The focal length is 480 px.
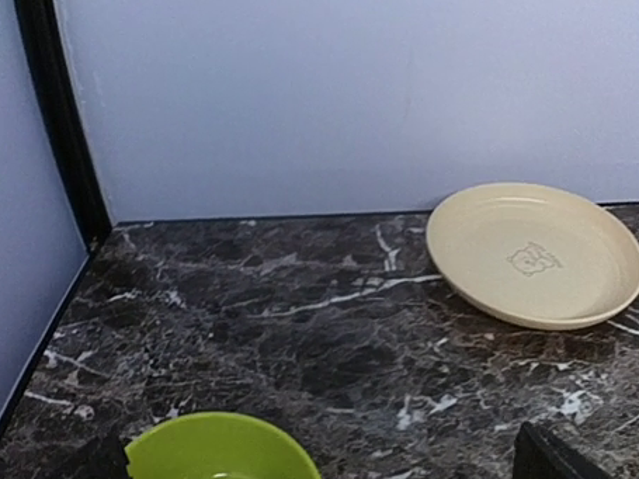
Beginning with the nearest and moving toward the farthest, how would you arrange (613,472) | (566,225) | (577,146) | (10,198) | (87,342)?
(613,472)
(87,342)
(10,198)
(566,225)
(577,146)

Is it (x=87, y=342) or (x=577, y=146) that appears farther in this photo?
(x=577, y=146)

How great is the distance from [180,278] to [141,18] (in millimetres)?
250

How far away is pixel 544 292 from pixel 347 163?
23.3cm

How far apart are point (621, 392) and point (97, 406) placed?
0.37 m

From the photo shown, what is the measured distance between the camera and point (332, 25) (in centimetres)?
41.1

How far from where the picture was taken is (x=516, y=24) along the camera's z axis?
1.320 ft

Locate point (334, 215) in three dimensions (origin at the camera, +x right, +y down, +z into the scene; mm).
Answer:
(16, -25, 504)

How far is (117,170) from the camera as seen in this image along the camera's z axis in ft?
1.64

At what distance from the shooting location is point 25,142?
40.8cm

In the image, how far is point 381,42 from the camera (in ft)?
1.37

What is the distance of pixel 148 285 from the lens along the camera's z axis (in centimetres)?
41.3

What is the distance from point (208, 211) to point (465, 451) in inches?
14.56

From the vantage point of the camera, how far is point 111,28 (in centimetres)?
41.0

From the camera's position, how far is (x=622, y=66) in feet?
1.37

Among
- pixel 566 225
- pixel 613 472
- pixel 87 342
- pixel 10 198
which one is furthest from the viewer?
pixel 566 225

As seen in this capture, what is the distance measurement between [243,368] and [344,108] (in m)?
0.26

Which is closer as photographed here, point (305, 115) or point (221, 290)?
point (221, 290)

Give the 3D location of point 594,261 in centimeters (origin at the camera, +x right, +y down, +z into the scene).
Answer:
(24.8, 2.3, 38.7)

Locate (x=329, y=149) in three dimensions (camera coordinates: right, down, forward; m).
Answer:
(0.010, -0.090, 0.481)

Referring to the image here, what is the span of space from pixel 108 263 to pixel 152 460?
0.26 m

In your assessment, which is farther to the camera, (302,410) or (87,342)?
(87,342)

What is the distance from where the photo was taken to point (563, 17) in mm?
395
